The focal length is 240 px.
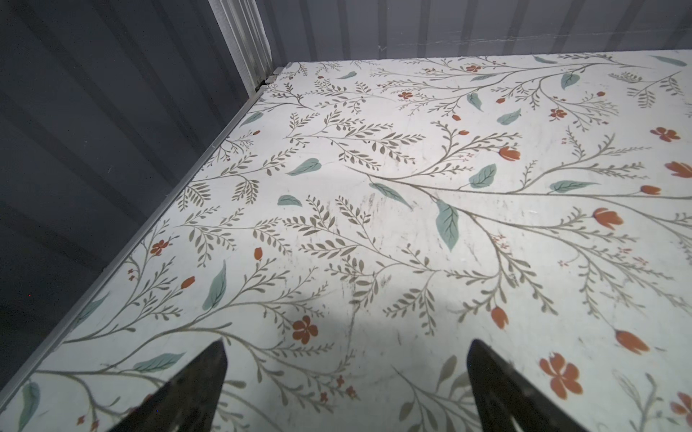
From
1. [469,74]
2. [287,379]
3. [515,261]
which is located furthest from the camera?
[469,74]

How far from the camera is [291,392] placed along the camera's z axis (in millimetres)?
124

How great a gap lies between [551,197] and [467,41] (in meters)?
0.265

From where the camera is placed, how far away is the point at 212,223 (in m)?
0.200

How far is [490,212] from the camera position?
0.560ft

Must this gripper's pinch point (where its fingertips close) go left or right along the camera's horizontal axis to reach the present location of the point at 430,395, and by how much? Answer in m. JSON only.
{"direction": "right", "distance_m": 0.041}

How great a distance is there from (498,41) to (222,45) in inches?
15.33

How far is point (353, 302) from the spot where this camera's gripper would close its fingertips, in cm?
5.3

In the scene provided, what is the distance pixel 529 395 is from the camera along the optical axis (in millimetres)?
67

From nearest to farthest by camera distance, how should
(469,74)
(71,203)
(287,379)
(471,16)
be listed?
(287,379) < (71,203) < (469,74) < (471,16)

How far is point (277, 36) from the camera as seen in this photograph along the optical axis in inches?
15.50

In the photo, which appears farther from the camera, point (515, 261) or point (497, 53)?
point (497, 53)

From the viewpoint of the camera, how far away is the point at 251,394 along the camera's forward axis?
0.414 ft

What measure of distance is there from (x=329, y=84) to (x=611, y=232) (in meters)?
0.300

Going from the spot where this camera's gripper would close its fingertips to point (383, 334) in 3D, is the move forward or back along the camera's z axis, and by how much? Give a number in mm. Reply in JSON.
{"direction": "forward", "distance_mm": 40}

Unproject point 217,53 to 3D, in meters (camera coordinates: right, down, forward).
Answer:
(-0.188, -0.222, 0.355)

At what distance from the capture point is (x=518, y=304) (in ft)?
0.440

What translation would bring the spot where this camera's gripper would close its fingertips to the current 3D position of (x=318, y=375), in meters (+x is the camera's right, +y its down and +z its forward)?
(-0.014, 0.027, 0.033)

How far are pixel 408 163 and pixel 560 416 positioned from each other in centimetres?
17.5

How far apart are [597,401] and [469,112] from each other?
219 mm

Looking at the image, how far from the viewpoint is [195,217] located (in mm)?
207

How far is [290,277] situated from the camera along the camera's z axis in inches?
6.39

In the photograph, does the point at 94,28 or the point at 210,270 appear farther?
the point at 94,28

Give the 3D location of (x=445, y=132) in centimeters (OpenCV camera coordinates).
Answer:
(9.3, -7.4, 22.9)

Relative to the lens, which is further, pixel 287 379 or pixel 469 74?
pixel 469 74

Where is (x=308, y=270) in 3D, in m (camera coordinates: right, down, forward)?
(-0.025, 0.034, 0.164)

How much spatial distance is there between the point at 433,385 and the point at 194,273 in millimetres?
165
